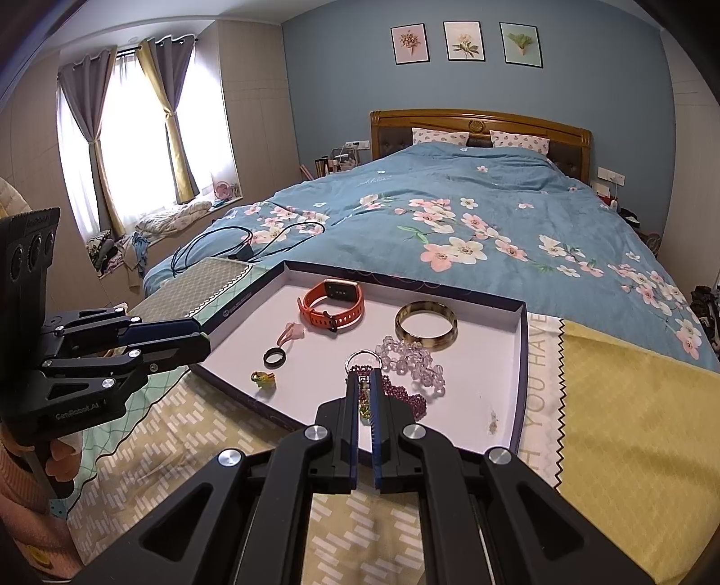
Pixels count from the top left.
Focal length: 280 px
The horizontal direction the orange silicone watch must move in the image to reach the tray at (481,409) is right.
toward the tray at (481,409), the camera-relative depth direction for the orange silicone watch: closer
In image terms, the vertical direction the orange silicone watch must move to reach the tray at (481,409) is down.
